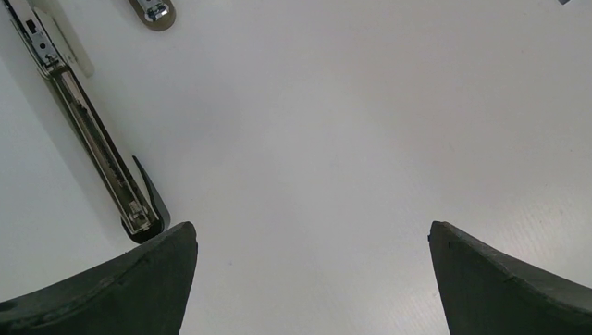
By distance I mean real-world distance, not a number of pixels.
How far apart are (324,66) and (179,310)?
0.799ft

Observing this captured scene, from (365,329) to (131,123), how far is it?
25.0 cm

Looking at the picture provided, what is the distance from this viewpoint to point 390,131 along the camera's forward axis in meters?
0.327

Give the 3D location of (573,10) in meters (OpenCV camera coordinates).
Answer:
(0.241, -0.137, 0.337)

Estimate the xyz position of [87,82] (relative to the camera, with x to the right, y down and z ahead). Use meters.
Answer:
(-0.161, -0.065, 0.320)

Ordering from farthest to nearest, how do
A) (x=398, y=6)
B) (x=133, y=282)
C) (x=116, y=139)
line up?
(x=398, y=6) > (x=116, y=139) > (x=133, y=282)

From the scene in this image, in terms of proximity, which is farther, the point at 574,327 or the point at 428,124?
the point at 428,124

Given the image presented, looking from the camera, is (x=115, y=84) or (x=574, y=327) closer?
(x=574, y=327)

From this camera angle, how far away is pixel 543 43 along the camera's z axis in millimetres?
335

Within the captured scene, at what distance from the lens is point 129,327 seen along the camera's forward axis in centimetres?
9.6

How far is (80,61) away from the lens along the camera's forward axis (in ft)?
1.057

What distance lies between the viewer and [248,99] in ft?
1.071

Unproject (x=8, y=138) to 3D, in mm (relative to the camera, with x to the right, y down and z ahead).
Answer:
(-222, -22, 320)

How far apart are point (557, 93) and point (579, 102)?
2.2 cm

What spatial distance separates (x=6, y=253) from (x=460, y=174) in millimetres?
366

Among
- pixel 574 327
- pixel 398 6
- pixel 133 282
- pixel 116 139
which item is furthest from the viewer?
pixel 398 6

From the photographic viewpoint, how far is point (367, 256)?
321mm

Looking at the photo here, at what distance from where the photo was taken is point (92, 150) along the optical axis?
29.8cm

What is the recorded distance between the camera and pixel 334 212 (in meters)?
0.322

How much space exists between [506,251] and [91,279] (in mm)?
325

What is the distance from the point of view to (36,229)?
31.6 centimetres

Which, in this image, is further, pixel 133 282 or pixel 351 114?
pixel 351 114

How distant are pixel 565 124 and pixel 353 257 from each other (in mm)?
216
